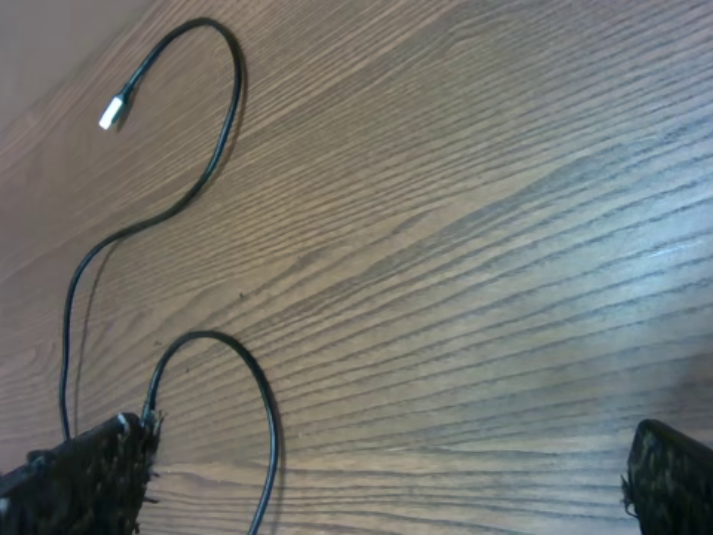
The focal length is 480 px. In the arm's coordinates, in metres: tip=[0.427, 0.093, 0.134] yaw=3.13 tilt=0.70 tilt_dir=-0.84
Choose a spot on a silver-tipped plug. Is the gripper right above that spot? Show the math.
Silver-tipped plug: pixel (116, 104)
Going straight down, the gripper lands at: (555, 362)
Offset right in the picture ≈ -0.362 m
Offset up in the picture ≈ 0.193 m
Picture right, in the arm's axes = (cos(yaw), sin(yaw)) = (cos(3.13), sin(3.13)) = (-1.000, 0.012)
Picture up, in the arm's axes = (-sin(yaw), cos(yaw)) = (-0.012, -1.000)
Move = offset right × picture right + offset up × picture up = -0.362 × (-1.000, 0.012) + 0.193 × (-0.012, -1.000) = (0.360, -0.197) m
Goal = tip + move = (0.427, 0.093) + (0.360, -0.197) = (0.787, -0.104) m
Length of the move = √(0.360² + (-0.197)²) = 0.410 m
Lined up (within 0.02 m)? 0.410 ≥ 0.02, so no
